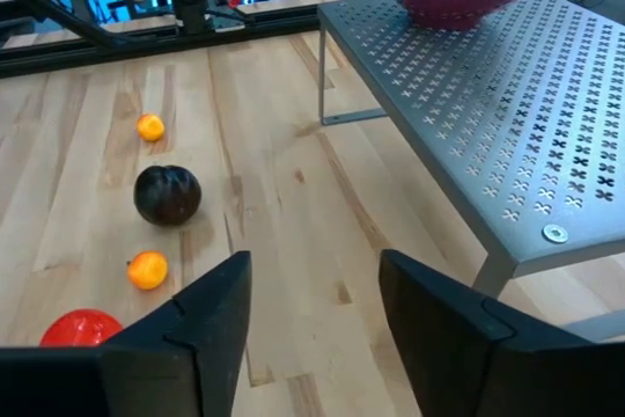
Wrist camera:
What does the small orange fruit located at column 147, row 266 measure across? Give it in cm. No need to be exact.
The true width of the small orange fruit located at column 147, row 266 is 3 cm.
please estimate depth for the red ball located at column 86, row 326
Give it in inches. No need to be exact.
From where the picture was taken, the red ball located at column 86, row 326 is about 10 in away.
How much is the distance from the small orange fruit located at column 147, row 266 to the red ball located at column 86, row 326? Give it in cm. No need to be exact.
The red ball located at column 86, row 326 lies at a distance from the small orange fruit located at column 147, row 266 of about 7 cm.
